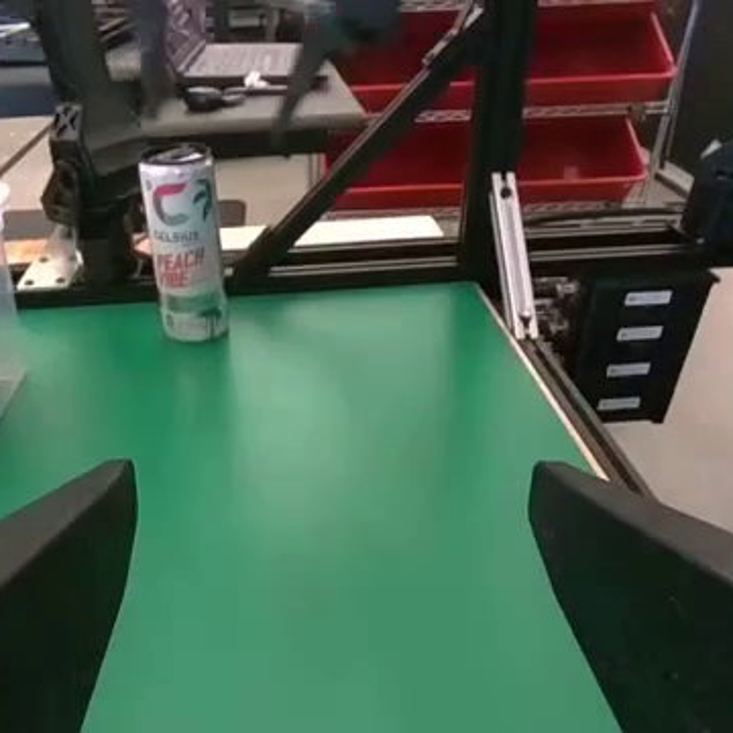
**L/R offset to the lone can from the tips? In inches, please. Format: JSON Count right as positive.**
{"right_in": -3.4}

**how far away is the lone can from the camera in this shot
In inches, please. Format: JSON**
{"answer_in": 20.8}

